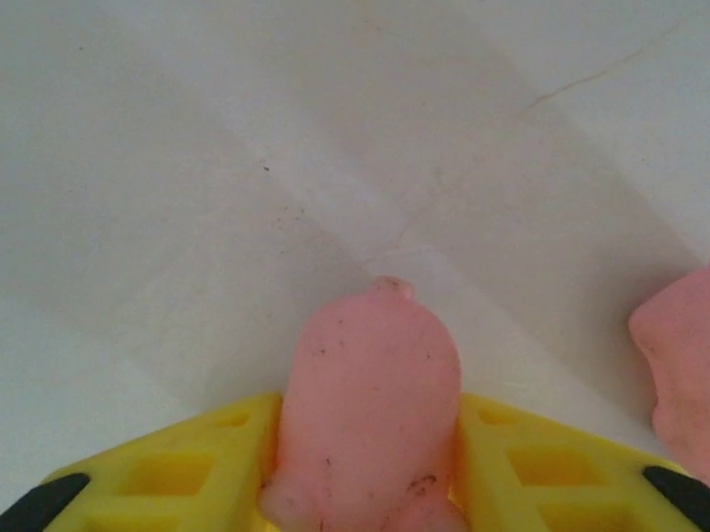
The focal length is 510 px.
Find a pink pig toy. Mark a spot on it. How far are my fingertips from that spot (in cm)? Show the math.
Where the fingertips would meet: pixel (364, 419), depth ~ 9.4 cm
Pink pig toy: pixel (374, 386), depth ~ 7.6 cm
Forward = object depth - fingertip depth = 7.6 - 9.4 = -1.8 cm
Right of the fingertips ~ 0.1 cm
Down from the fingertips ~ -1.1 cm
Straight-line distance = sqrt(forward**2 + right**2 + down**2) = sqrt((-1.8)**2 + 0.1**2 + (-1.1)**2) = 2.1 cm
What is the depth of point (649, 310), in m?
0.089
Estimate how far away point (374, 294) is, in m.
0.085
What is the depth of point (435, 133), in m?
0.102
